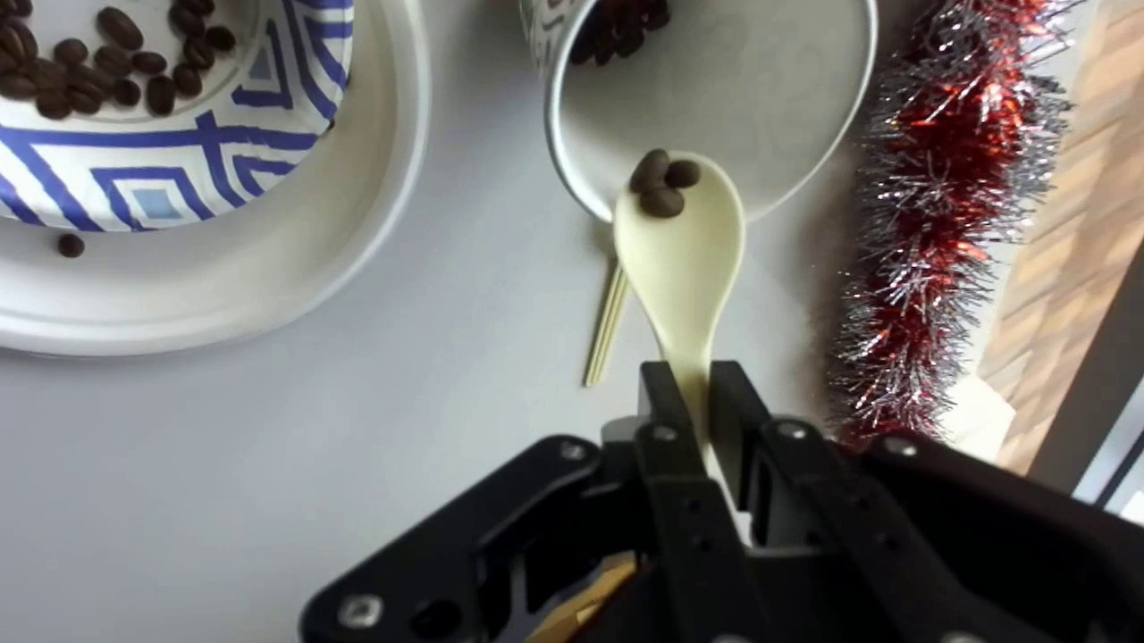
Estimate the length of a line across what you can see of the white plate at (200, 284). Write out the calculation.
True size ≈ 19.2 cm
Edge pixels: (19, 349), (429, 96)
Apparent size = sqrt((429 - 19)^2 + (349 - 96)^2) = 482 px
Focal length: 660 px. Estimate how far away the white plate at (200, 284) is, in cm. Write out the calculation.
Depth = focal length * true size / apparent size = 660 * 19.2 / 482 = 26.3 cm
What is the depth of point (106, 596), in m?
0.378
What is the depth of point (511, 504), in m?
0.104
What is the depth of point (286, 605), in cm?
43.6
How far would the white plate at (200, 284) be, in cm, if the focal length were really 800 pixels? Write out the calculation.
Depth = focal length * true size / apparent size = 800 * 19.2 / 482 = 31.9 cm
